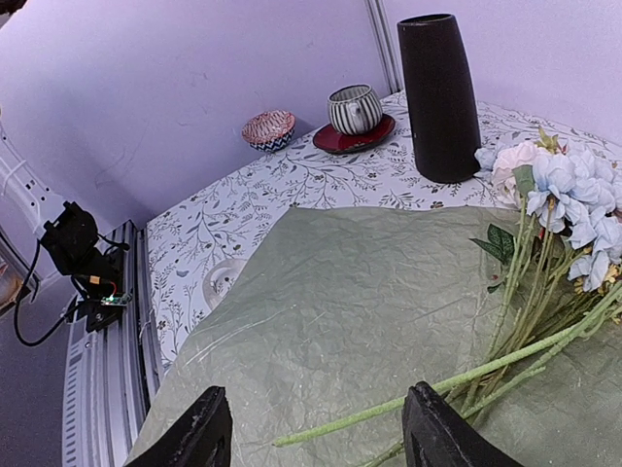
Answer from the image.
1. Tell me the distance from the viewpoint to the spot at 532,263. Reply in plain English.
Approximately 0.253 m.
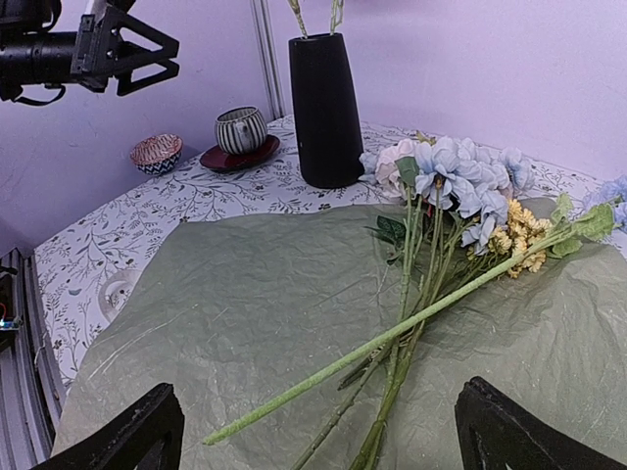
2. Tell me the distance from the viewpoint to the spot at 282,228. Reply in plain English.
Approximately 0.409 m.
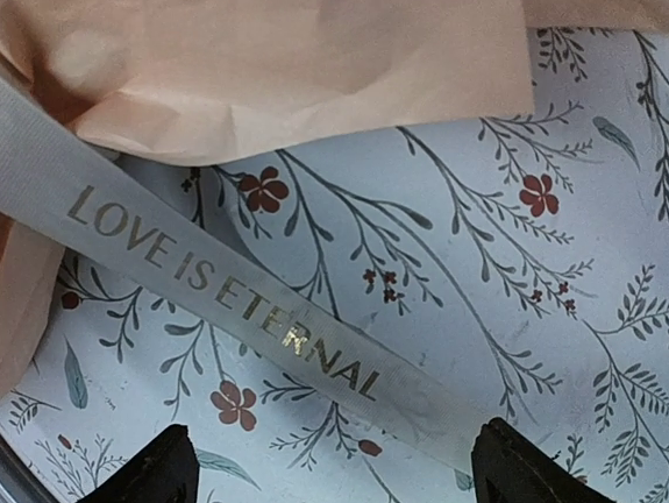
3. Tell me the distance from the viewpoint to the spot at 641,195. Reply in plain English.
Approximately 0.109 m.
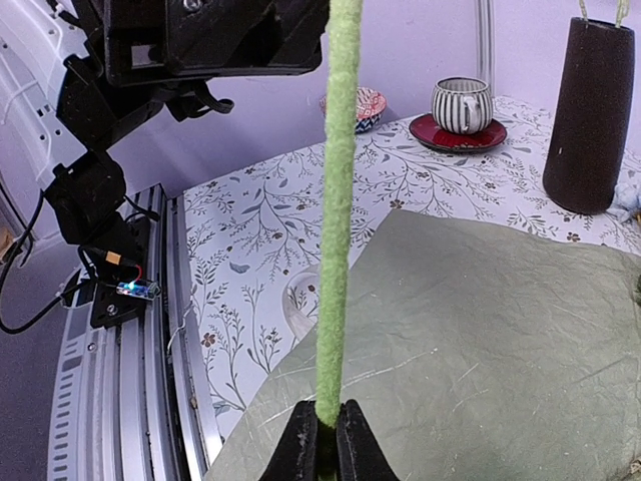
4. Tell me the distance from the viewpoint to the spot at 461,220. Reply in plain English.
Approximately 0.344 m.
